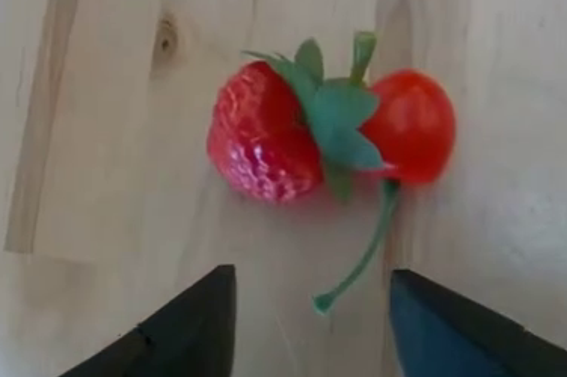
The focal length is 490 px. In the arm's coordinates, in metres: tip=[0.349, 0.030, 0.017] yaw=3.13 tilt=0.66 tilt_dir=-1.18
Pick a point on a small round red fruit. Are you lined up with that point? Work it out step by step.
Small round red fruit: pixel (407, 125)
Going straight down, the gripper lands at: (323, 290)
Gap right in the image ~ 0.023 m
Gap up in the image ~ 0.031 m
Image right, in the arm's axes = (cos(yaw), sin(yaw)) = (cos(3.13), sin(3.13)) = (-1.000, 0.012)
Image up, in the arm's axes = (-sin(yaw), cos(yaw)) = (-0.012, -1.000)
Move = gap right * image right + gap up * image up = 0.023 * (-1.000, 0.012) + 0.031 * (-0.012, -1.000) = (-0.023, -0.031) m
Target = tip + move = (0.349, 0.030) + (-0.023, -0.031) = (0.326, -0.001) m
Distance to move = sqrt((-0.023)**2 + (-0.031)**2) = 0.039 m
Lined up (within 0.02 m)? 0.039 >= 0.02, so no
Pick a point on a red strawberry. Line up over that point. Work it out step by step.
Red strawberry: pixel (263, 153)
Going straight down, the gripper lands at: (323, 290)
Gap right in the image ~ -0.006 m
Gap up in the image ~ 0.027 m
Image right, in the arm's axes = (cos(yaw), sin(yaw)) = (cos(3.13), sin(3.13)) = (-1.000, 0.012)
Image up, in the arm's axes = (-sin(yaw), cos(yaw)) = (-0.012, -1.000)
Move = gap right * image right + gap up * image up = -0.006 * (-1.000, 0.012) + 0.027 * (-0.012, -1.000) = (0.006, -0.027) m
Target = tip + move = (0.349, 0.030) + (0.006, -0.027) = (0.355, 0.003) m
Distance to move = sqrt(0.006**2 + (-0.027)**2) = 0.028 m
Lined up before moving (within 0.02 m)? 0.028 >= 0.02, so no
